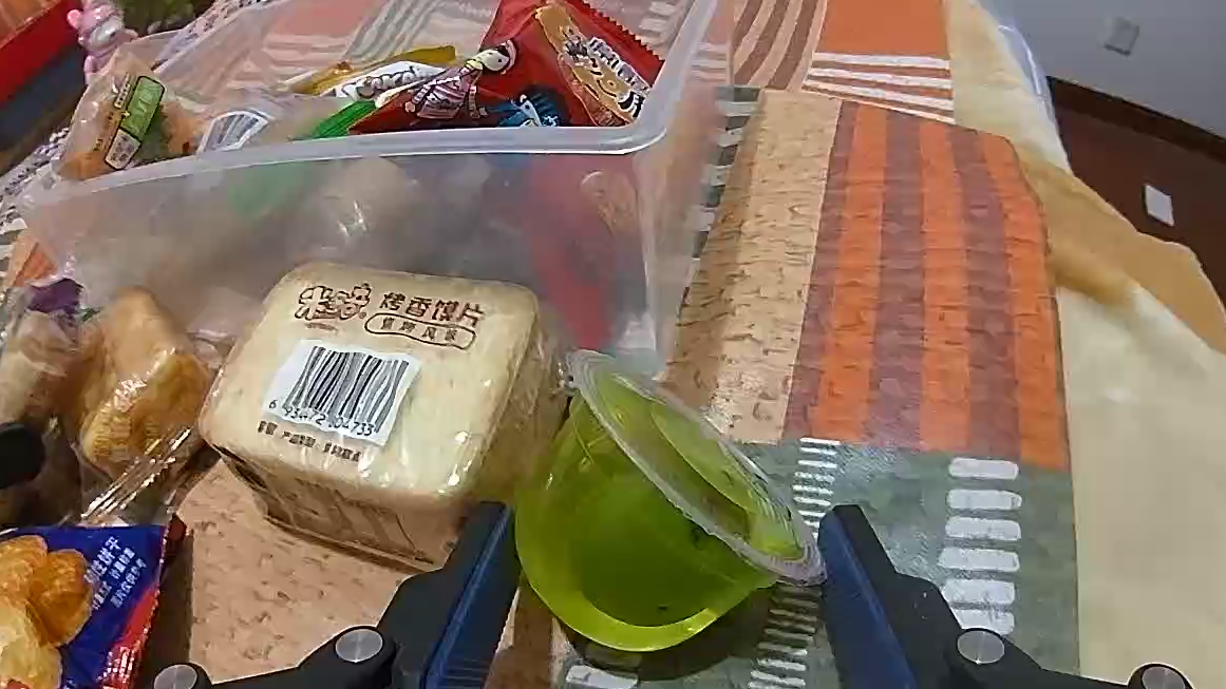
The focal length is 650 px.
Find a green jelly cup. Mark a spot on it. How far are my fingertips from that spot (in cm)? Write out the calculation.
Where the fingertips would meet: pixel (669, 543), depth ~ 12.9 cm
Green jelly cup: pixel (644, 527), depth ~ 10.3 cm
Ahead = object depth - fingertip depth = 10.3 - 12.9 = -2.6 cm
Right of the fingertips ~ -0.4 cm
Down from the fingertips ~ -1.0 cm
Straight-line distance = sqrt(ahead**2 + right**2 + down**2) = sqrt((-2.6)**2 + (-0.4)**2 + (-1.0)**2) = 2.8 cm
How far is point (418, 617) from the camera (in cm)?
8.1
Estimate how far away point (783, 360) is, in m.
0.155
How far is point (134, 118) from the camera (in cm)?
15.4
